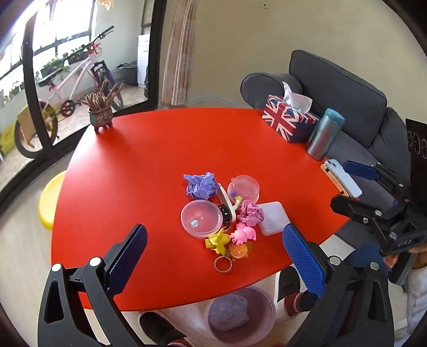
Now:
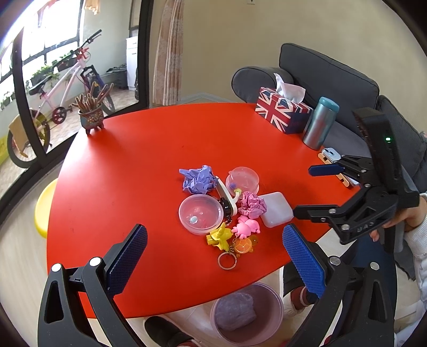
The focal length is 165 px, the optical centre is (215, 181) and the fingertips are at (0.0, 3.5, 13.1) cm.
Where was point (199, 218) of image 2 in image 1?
[199, 222]
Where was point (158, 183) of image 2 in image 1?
[163, 186]
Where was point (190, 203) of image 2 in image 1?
[192, 208]
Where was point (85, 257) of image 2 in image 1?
[88, 255]
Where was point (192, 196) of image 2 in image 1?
[194, 201]
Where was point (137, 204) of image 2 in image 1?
[141, 205]
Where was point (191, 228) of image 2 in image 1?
[192, 231]
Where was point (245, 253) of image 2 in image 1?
[240, 258]
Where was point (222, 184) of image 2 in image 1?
[223, 191]
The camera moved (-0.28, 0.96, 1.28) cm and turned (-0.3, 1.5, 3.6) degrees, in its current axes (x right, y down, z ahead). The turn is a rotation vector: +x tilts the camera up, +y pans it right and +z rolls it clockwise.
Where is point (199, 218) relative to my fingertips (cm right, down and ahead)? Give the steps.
In image 1: (199, 222)
Lens distortion: small
Without the rotation = (199, 222) rotated by (0.3, -1.5, -3.6) degrees = (197, 222)
Shift in y = 222 - 218 = 4 px, too small to triangulate
Depth by eye ≈ 23.3 cm
Right of the camera ≈ -2.4 cm
Down from the camera ≈ 5.4 cm
From the fingertips = (right, down, depth) - fingertips = (-2.4, 5.4, 23.3) - (0.0, 3.5, 13.1) = (-2.4, 1.9, 10.2) cm
Would the fingertips close on that exact spot? no
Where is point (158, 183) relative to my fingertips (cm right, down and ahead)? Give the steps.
In image 1: (163, 186)
Lens distortion: small
Without the rotation = (163, 186) rotated by (0.3, -1.5, -3.6) degrees = (159, 189)
Shift in y = 189 - 183 = 6 px, too small to triangulate
Depth by eye ≈ 27.0 cm
Right of the camera ≈ -9.8 cm
Down from the camera ≈ 0.5 cm
From the fingertips = (right, down, depth) - fingertips = (-9.8, 0.5, 27.0) - (0.0, 3.5, 13.1) = (-9.8, -3.0, 13.9) cm
Would the fingertips close on that exact spot? no
